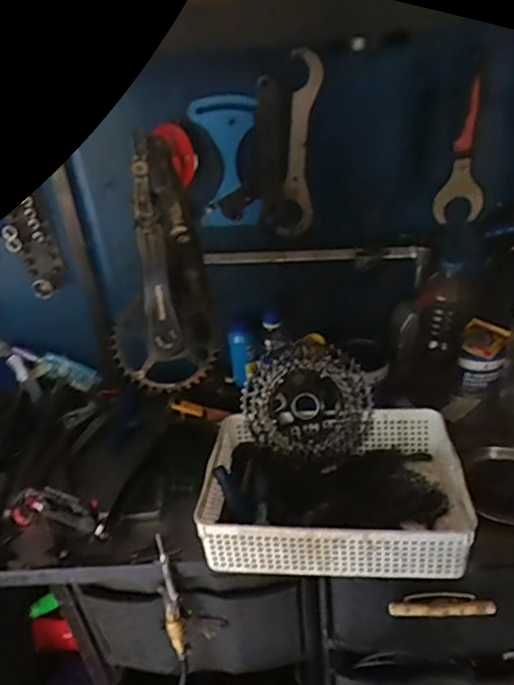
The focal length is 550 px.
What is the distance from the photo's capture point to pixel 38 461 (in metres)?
0.900

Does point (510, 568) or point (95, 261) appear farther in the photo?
point (95, 261)

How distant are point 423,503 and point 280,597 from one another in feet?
0.771

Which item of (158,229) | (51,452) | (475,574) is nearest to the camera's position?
(158,229)

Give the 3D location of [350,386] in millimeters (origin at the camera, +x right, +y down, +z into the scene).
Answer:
(140, 66, 827)

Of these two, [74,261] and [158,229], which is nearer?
[158,229]

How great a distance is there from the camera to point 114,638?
0.829 metres

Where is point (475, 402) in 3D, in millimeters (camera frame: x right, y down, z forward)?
(383, 106, 967)

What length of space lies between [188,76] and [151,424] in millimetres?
549

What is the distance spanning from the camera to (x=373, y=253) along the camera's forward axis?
0.920m

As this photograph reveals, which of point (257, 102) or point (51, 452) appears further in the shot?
point (51, 452)

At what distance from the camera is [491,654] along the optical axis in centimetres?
82.5

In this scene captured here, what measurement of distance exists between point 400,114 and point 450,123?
0.091 metres

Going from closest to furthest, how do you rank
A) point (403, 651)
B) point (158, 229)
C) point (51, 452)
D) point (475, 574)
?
point (158, 229)
point (475, 574)
point (403, 651)
point (51, 452)

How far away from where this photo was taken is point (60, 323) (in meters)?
1.005

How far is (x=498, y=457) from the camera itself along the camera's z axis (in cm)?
82.2

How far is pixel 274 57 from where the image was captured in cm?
76.6

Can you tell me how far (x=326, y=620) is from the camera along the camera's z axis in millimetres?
823

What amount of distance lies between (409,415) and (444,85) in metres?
0.487

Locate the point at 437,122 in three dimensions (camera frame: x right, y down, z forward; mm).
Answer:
(276, -337, 843)

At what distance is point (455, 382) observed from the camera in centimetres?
96.7

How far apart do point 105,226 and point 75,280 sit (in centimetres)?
11.5

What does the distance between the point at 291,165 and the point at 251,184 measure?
6.9cm
